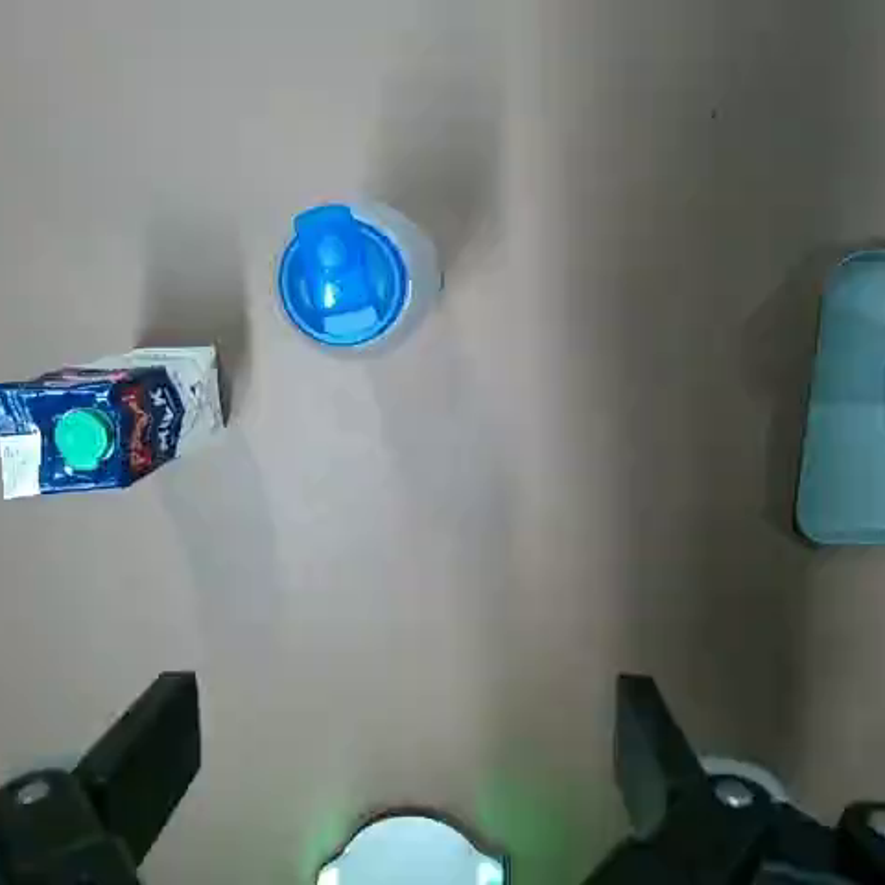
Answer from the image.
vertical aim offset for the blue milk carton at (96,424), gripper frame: up by 0.033 meters
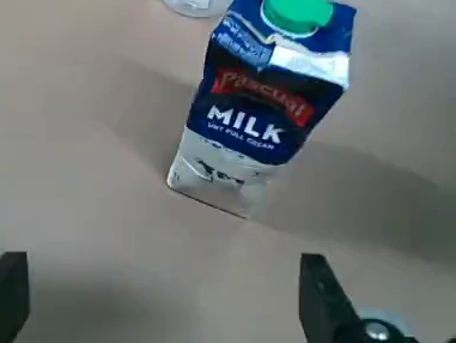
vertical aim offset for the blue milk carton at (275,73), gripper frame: up by 0.059 meters
